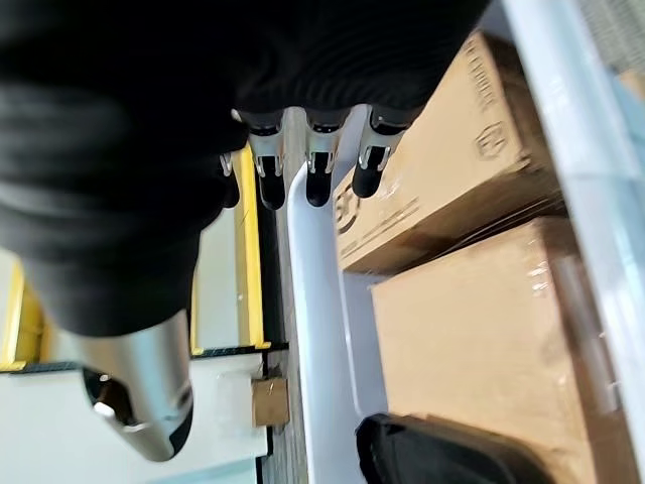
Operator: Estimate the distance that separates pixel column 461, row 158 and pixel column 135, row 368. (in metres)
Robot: 0.269
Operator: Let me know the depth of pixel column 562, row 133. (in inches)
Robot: 5.9
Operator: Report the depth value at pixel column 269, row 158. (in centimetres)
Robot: 14.5
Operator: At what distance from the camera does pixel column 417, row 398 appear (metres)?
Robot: 0.346
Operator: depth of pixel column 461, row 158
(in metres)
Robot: 0.257
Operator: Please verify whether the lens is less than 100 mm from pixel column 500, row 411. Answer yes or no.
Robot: no
